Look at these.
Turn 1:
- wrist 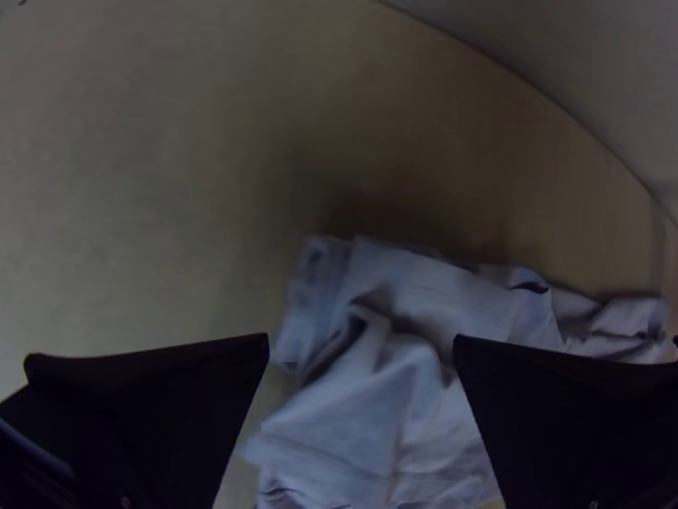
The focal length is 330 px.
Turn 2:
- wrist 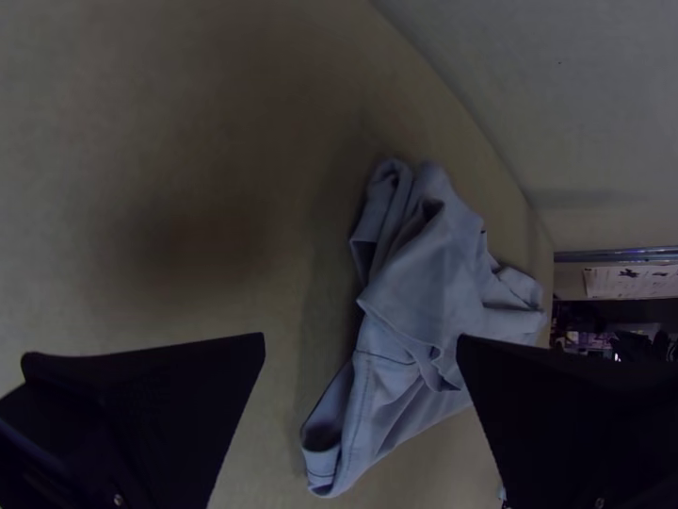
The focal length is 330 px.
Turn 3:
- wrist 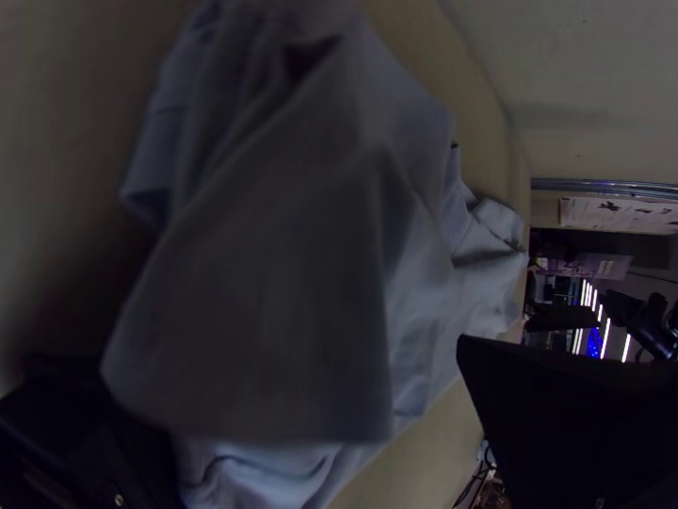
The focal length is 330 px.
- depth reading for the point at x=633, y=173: 60.7 cm.
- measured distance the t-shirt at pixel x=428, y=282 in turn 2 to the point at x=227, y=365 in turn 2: 12.2 cm.
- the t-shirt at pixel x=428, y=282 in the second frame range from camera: 17.2 cm.
